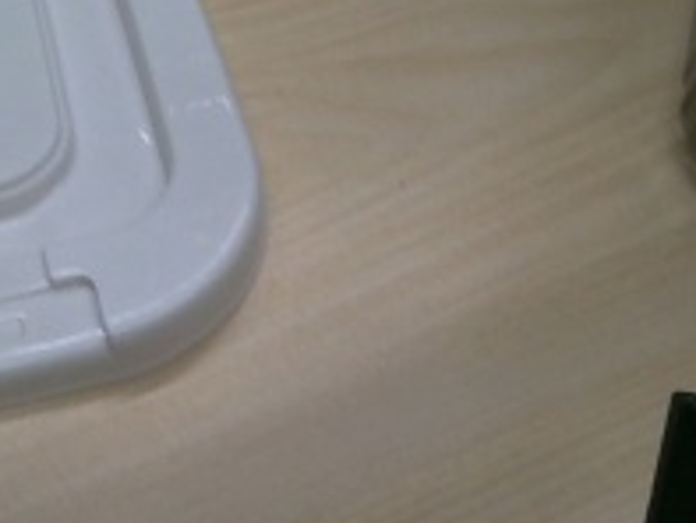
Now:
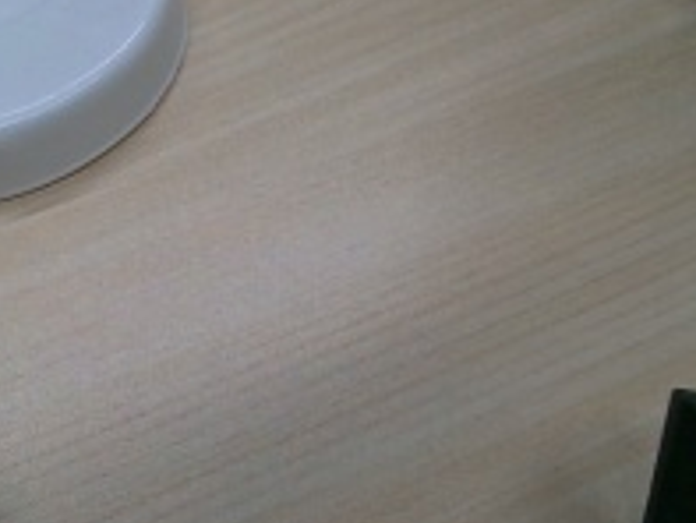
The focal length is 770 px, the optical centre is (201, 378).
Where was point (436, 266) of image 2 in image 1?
[487, 447]
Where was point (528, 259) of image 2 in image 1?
[564, 441]
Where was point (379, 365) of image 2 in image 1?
out of view
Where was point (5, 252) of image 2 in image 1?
[121, 429]
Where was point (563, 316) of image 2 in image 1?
[595, 493]
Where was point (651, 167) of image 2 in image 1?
[666, 355]
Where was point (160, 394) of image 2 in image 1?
out of view
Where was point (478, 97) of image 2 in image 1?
[518, 287]
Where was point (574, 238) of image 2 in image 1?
[602, 421]
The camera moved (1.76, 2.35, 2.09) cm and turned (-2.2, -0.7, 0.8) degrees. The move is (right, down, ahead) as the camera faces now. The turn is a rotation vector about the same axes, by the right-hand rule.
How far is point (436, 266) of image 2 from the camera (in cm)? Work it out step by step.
In image 1: (487, 447)
Lens distortion: small
Without the rotation = (487, 447) rotated by (2.2, 0.7, -0.8) degrees = (498, 413)
Parallax in y = 413 - 266 = 147 px
Pixels from centre = 413 - 378 = 35 px
Depth = (focal length * move down - pixels from centre * move ahead) / parallax = (770 * 2.35 - 35 * 2.09) / 147 = (1809.5 - 73.15) / 147 = 1736.35 / 147 = 11.8 cm
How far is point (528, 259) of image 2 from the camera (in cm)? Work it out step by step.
In image 1: (564, 441)
Lens distortion: small
Without the rotation = (564, 441) rotated by (2.2, 0.7, -0.8) degrees = (575, 406)
Parallax in y = 406 - 259 = 147 px
Pixels from centre = 406 - 378 = 28 px
Depth = (focal length * move down - pixels from centre * move ahead) / parallax = (770 * 2.35 - 28 * 2.09) / 147 = (1809.5 - 58.52) / 147 = 1750.98 / 147 = 11.9 cm
